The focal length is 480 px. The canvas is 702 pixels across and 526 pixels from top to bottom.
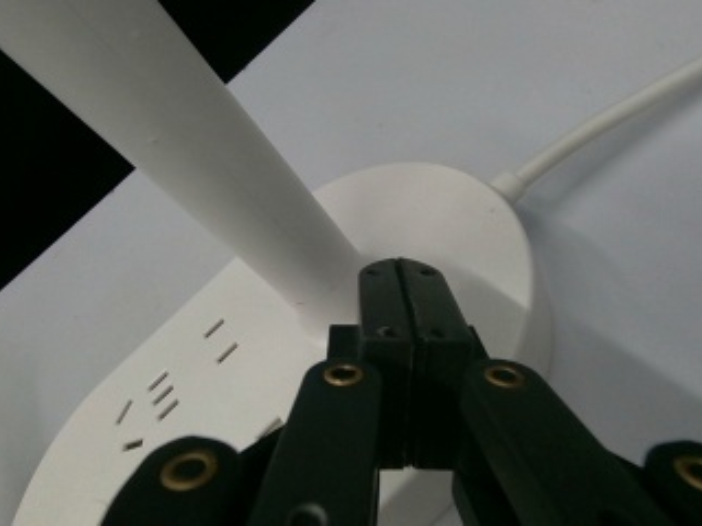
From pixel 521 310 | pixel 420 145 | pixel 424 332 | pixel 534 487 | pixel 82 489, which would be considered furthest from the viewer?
pixel 420 145

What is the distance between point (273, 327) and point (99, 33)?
90 millimetres

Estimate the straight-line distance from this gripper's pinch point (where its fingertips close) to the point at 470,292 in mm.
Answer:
21

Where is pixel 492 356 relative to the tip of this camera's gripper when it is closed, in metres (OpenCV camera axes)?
(0.023, 0.014, -0.009)

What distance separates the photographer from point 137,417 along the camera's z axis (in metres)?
0.14

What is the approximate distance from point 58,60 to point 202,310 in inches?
4.02

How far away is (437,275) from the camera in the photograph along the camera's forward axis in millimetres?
100

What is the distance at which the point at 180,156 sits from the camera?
0.08m

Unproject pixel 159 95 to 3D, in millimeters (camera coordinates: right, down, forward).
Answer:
(-31, -27, 76)

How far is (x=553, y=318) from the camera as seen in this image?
0.438ft

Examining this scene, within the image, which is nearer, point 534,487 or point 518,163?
point 534,487

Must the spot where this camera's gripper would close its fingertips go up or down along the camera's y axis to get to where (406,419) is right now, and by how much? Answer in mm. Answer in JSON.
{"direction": "down", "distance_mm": 18}

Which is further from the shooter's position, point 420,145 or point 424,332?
point 420,145

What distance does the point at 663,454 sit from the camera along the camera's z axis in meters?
0.05

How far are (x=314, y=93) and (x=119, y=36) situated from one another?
21.4 centimetres

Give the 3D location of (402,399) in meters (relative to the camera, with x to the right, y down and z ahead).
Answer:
(0.008, 0.021, 0.073)

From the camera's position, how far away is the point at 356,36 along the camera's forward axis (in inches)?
11.35

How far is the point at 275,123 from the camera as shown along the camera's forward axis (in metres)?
0.28

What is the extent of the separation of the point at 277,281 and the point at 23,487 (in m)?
0.17

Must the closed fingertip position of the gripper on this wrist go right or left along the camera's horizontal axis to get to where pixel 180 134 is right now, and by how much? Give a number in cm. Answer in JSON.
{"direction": "left", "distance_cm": 3.7}

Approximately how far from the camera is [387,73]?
24.7 cm

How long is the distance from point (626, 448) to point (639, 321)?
3.3cm

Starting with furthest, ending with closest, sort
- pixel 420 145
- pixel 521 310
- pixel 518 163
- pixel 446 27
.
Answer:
pixel 446 27
pixel 420 145
pixel 518 163
pixel 521 310

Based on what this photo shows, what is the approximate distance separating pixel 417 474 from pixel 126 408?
0.337 feet

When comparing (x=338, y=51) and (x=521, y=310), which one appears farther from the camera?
(x=338, y=51)

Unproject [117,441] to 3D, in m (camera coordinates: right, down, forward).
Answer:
(-0.071, 0.054, 0.144)

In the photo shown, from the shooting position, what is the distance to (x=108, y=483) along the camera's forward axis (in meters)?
0.14
